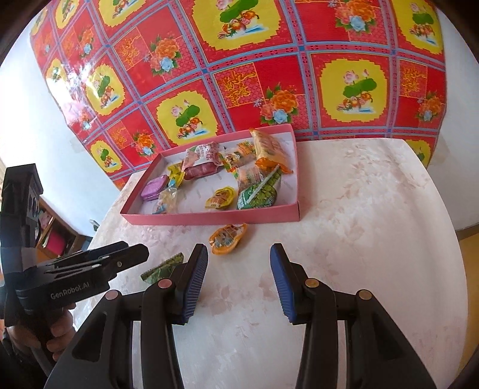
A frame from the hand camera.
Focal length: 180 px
Any idea how wide the green snack packet at (x=260, y=195) is? Reply in plain English.
About 2.6 cm across.
Please, the length of the green snack packet at (x=260, y=195)? Reply in plain English.
Somewhere around 5.0 cm.
Taking depth into account, what's the distance between the pink box at (x=286, y=211) and the green snack packet at (x=260, y=195)? Reply in plain English.
Best guess: 3.2 cm.
